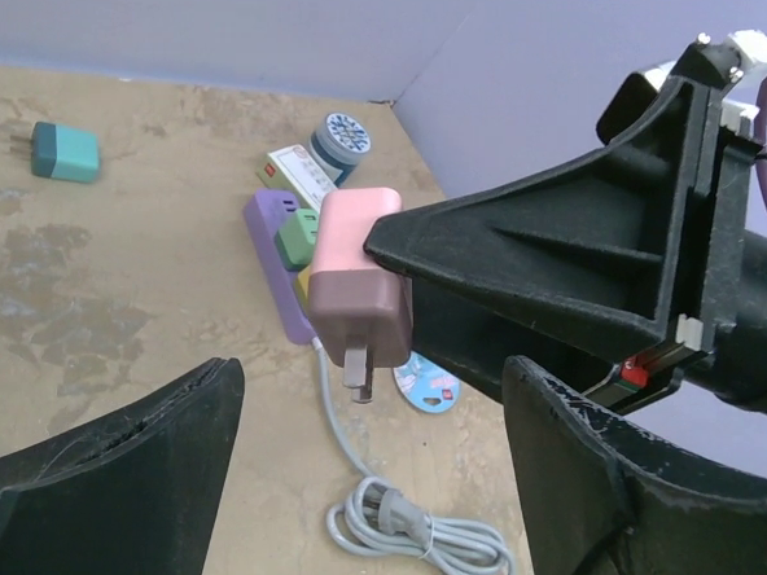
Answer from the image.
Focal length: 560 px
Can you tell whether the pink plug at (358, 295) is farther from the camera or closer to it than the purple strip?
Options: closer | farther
closer
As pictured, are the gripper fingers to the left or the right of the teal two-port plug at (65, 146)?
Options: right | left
right
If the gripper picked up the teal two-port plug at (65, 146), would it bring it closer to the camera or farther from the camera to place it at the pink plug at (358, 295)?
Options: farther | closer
closer
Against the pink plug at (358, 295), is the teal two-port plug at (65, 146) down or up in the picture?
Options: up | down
up
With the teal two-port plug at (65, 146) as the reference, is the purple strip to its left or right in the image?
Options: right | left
right
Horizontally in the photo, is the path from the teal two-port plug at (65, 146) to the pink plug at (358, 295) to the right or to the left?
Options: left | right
right
